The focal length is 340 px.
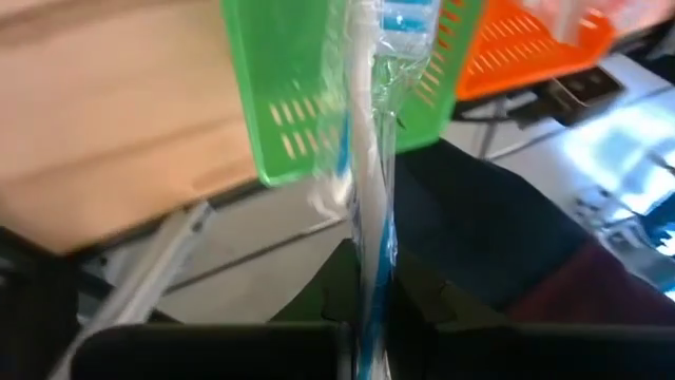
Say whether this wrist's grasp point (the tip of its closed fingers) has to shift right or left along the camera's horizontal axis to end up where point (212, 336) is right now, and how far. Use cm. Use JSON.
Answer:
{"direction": "left", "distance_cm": 2.3}

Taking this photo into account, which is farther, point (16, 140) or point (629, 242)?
point (629, 242)

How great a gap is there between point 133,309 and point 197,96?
14.2cm

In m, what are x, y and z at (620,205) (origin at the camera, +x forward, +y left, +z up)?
(3.555, -2.956, -0.127)

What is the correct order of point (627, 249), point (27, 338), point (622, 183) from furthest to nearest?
point (622, 183)
point (627, 249)
point (27, 338)

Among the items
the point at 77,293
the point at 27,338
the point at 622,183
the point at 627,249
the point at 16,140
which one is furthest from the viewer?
the point at 622,183

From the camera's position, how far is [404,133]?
20.2 centimetres

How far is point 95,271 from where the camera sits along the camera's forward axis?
0.810 ft

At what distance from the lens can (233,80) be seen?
0.639 feet

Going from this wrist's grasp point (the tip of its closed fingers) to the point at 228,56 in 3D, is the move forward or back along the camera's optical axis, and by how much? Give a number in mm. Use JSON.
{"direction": "forward", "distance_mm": 73}

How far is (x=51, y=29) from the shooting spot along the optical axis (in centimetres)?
14.4

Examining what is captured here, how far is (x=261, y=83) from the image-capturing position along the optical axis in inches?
5.62

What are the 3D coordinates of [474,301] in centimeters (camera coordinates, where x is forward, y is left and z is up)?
(6.6, -2.6, -2.1)

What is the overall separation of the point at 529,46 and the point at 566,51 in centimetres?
2.5

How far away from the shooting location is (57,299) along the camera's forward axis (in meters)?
0.220

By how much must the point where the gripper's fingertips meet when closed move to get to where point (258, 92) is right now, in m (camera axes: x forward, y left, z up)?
(0.035, 0.044, 0.062)

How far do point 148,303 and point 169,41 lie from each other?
164 mm

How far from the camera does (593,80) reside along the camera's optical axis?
276 millimetres

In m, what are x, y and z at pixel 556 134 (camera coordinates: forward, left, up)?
(2.332, -1.490, 0.403)

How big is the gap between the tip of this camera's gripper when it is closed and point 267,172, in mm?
89

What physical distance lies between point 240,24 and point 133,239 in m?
0.205

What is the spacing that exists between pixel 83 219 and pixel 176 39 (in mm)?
144

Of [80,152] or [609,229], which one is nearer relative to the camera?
[80,152]

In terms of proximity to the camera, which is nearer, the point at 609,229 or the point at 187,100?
the point at 187,100

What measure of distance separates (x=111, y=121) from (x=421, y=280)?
188 millimetres

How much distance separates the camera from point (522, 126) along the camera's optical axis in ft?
0.930

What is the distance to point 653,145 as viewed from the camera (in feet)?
10.164
